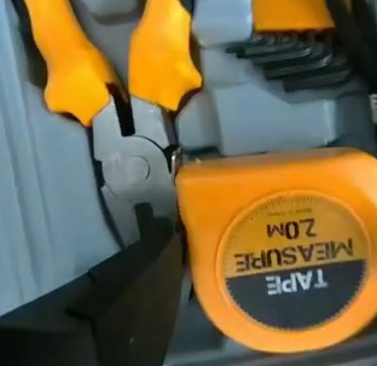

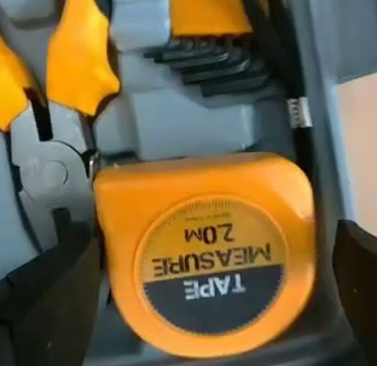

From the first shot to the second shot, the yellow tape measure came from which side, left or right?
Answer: right
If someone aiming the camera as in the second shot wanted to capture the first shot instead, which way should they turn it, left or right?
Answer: left
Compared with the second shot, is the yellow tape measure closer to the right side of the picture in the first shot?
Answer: yes
